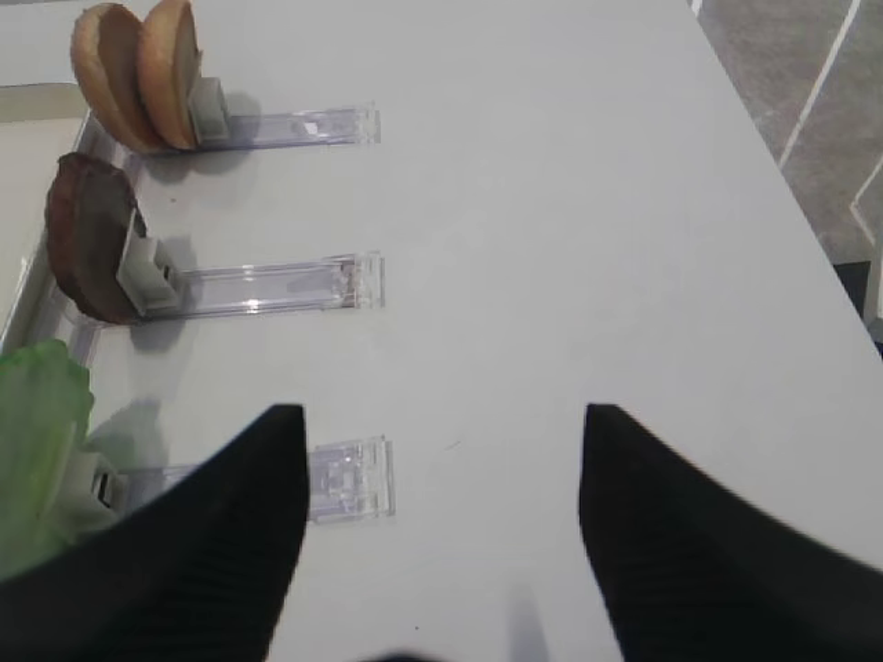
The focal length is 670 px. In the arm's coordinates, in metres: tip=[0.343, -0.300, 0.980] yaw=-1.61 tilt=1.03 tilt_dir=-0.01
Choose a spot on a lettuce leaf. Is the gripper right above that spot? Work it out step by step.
Lettuce leaf: at (35, 442)
Where the gripper would land: (459, 654)
Offset right in the image ≈ -0.153 m
Offset up in the image ≈ 0.058 m
Image right, in the arm's axes = (cos(yaw), sin(yaw)) = (cos(-1.61), sin(-1.61)) = (-0.039, -0.999)
Image up, in the arm's axes = (-sin(yaw), cos(yaw)) = (0.999, -0.039)
Move = offset right * image right + offset up * image up = -0.153 * (-0.039, -0.999) + 0.058 * (0.999, -0.039) = (0.064, 0.151) m
Target = tip + move = (0.343, -0.300) + (0.064, 0.151) = (0.407, -0.149) m
Distance to move = sqrt(0.064^2 + 0.151^2) = 0.164 m
Lined up (within 0.02 m)? 0.164 >= 0.02, so no
